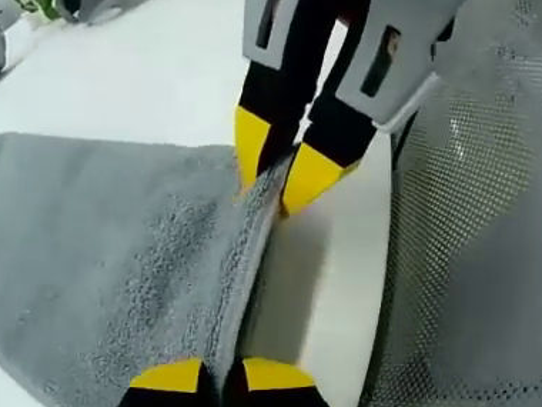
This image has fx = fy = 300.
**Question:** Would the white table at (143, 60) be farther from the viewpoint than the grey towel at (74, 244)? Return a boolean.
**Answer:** true

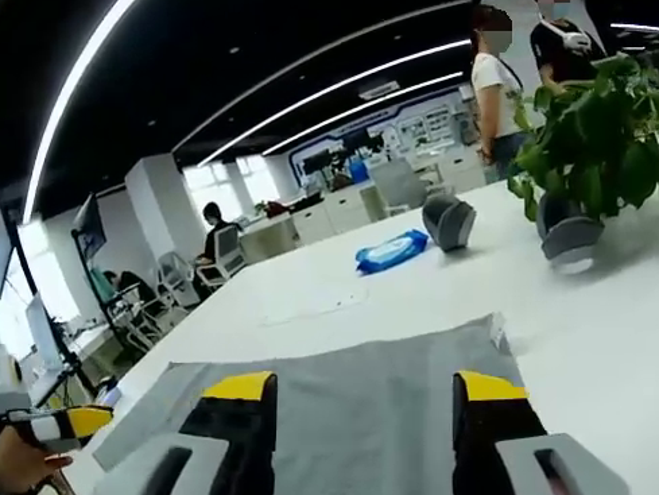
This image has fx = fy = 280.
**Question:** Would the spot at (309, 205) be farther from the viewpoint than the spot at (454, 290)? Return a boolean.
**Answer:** true

